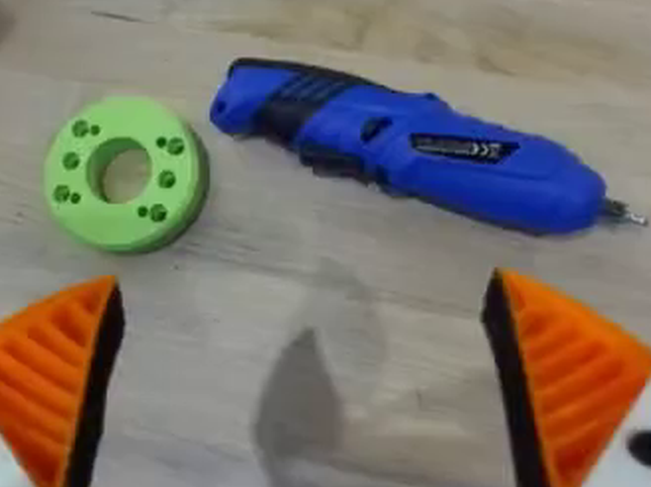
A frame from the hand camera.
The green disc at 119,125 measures 3.4 inches across.
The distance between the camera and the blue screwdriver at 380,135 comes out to 14.3 inches.
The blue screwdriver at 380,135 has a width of 1.9 inches.
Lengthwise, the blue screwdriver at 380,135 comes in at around 8.7 inches.
